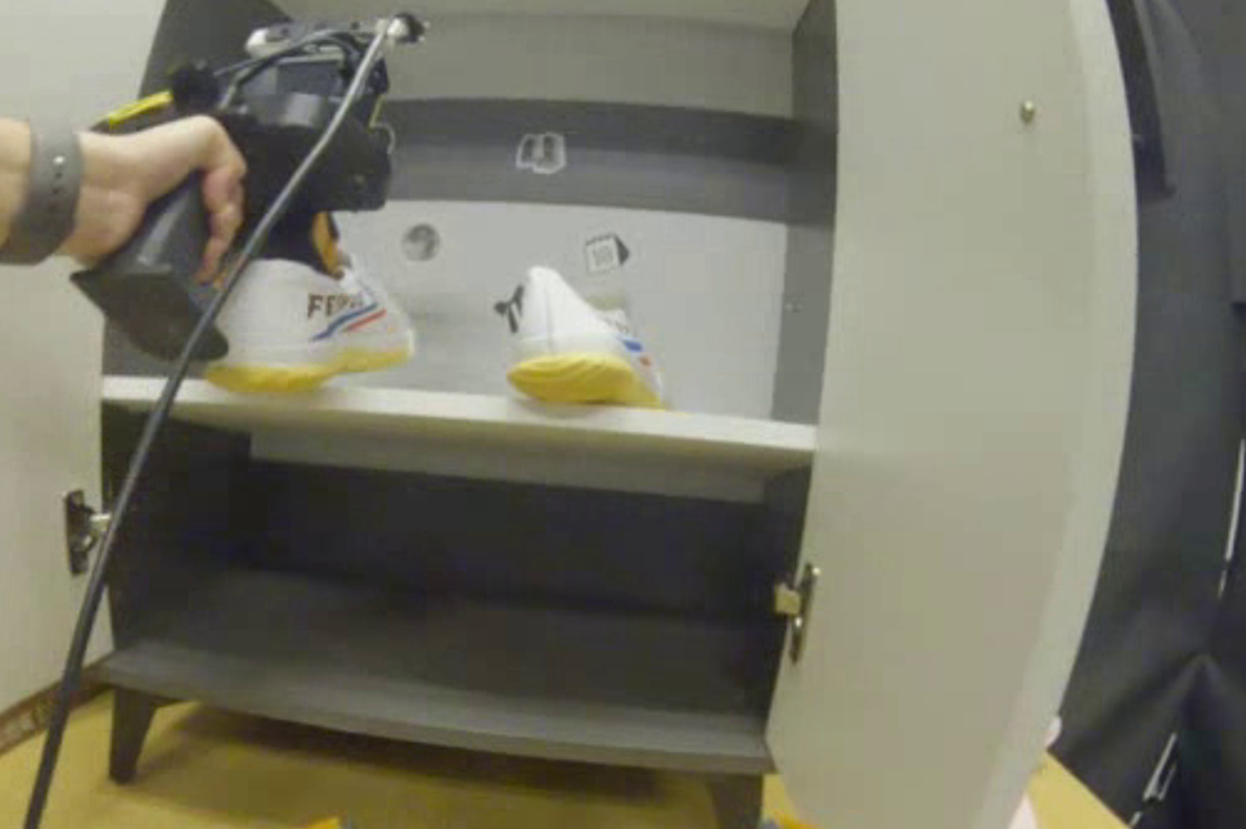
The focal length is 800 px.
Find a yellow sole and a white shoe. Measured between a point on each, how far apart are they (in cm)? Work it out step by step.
Yellow sole: pixel (562, 378), depth ≈ 40.8 cm
White shoe: pixel (318, 328), depth ≈ 38.5 cm
Difference across the image ≈ 12.8 cm
Depth difference = 40.8 - 38.5 = 2.3 cm
Distance = √(difference across the image² + depth difference²) = √(12.8² + 2.3²) = 13.0 cm
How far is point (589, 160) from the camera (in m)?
0.654
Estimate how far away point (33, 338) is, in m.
0.390
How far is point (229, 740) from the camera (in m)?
0.614
